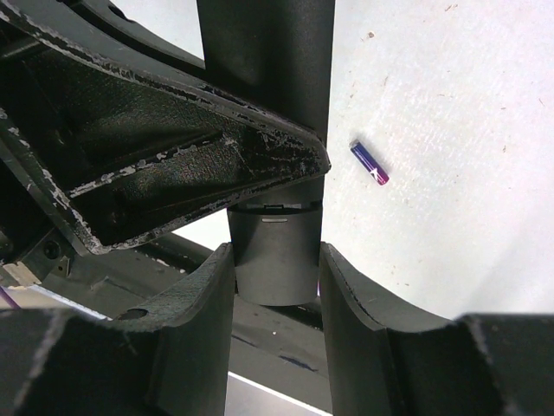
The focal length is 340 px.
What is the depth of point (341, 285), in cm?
9.3
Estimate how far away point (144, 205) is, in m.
0.118
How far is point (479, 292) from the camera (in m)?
0.330
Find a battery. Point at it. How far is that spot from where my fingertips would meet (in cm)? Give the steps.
Where the fingertips would meet: pixel (278, 248), depth: about 14.9 cm
Battery: pixel (360, 152), depth: about 29.2 cm
Forward = object depth - fingertip depth = 29.2 - 14.9 = 14.3 cm
Right of the fingertips: about 7.0 cm
Down from the fingertips: about -6.7 cm
Straight-line distance = sqrt(forward^2 + right^2 + down^2) = sqrt(14.3^2 + 7.0^2 + (-6.7)^2) = 17.3 cm
